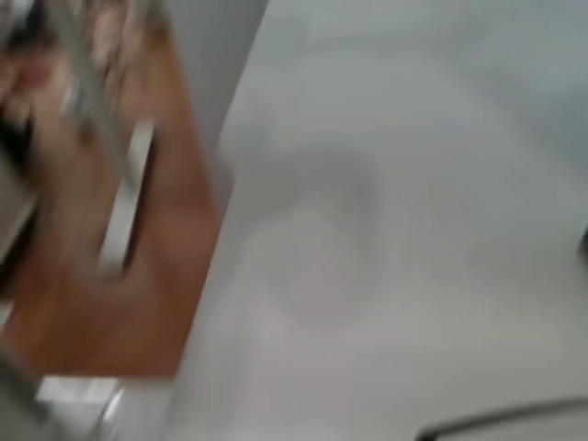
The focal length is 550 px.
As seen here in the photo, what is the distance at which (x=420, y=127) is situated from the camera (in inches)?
19.51

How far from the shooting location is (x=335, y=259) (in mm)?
383

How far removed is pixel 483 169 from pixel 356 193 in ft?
0.36

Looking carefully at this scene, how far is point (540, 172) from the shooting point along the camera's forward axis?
1.492 feet

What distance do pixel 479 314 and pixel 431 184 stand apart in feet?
0.42

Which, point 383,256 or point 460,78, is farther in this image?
point 460,78

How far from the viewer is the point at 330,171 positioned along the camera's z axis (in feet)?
1.48

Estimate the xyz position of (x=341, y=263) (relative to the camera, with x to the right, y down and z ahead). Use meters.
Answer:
(0.028, 0.028, 0.380)

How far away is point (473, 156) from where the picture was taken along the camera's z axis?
1.537ft

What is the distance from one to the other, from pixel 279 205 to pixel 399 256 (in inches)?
3.83

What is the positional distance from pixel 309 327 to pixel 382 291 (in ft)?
0.18

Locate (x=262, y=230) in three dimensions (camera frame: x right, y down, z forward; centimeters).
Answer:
(-2.7, 0.6, 40.0)

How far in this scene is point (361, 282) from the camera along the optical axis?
37.0 centimetres

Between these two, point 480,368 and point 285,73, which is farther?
point 285,73

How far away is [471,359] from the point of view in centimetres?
33.0

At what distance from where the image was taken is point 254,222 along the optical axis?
0.41 metres

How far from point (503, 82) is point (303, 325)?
341 mm

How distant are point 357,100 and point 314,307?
241 mm

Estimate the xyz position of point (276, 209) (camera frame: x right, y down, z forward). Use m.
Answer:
(-0.018, -0.010, 0.416)

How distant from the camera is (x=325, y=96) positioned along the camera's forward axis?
1.728 ft
